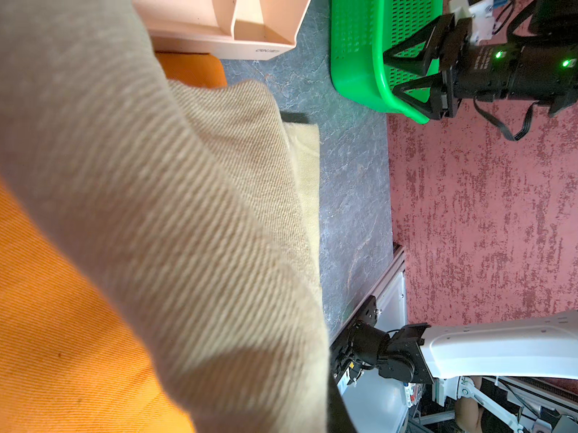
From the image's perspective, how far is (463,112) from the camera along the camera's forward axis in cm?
51.1

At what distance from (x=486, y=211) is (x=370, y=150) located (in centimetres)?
30.5

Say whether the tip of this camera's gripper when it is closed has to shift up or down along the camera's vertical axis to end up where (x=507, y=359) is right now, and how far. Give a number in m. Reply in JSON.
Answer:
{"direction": "down", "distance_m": 0.119}

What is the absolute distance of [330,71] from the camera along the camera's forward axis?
15.16 inches

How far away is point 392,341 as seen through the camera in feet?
1.335

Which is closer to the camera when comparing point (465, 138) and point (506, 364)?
point (506, 364)

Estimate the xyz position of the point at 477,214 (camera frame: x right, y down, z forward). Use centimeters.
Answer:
(43.7, -0.4, 55.5)

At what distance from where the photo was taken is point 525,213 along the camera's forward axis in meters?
0.495

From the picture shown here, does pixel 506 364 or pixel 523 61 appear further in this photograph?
pixel 506 364

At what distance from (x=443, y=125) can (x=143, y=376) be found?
661 mm

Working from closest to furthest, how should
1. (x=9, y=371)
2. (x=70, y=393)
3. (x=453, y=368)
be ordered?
(x=9, y=371) < (x=70, y=393) < (x=453, y=368)

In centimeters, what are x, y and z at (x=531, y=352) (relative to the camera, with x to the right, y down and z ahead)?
(28.7, 15.0, 28.2)

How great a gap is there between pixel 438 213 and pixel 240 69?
572mm

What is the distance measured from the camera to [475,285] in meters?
0.605

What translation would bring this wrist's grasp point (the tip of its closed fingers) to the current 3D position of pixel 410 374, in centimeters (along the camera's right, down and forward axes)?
(18.7, 17.9, 27.9)

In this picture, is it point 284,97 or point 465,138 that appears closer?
point 284,97

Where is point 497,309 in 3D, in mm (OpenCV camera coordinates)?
(515, 214, 590)

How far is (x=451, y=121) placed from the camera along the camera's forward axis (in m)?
0.529

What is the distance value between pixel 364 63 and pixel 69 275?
378mm

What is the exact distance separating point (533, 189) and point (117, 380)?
704mm

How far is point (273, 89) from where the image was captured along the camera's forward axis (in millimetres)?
303

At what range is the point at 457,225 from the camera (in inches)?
23.19

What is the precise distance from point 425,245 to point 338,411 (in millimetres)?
698

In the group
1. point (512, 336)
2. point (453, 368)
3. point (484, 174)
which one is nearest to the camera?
point (512, 336)

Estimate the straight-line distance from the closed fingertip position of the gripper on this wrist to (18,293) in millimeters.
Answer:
162

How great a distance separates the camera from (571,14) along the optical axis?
0.772 feet

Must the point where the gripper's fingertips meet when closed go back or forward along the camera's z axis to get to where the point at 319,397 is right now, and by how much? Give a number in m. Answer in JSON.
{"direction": "back", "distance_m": 0.030}
